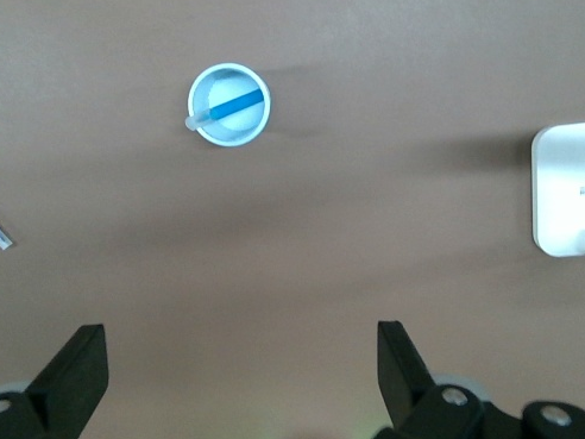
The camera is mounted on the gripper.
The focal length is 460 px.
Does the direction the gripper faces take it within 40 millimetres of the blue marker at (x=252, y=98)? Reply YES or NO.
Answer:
NO
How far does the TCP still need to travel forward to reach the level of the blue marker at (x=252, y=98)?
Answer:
~434 millimetres
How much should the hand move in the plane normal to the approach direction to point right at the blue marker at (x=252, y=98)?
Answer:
10 millimetres left / 92 millimetres up
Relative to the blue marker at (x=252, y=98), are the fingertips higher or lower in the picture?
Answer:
lower
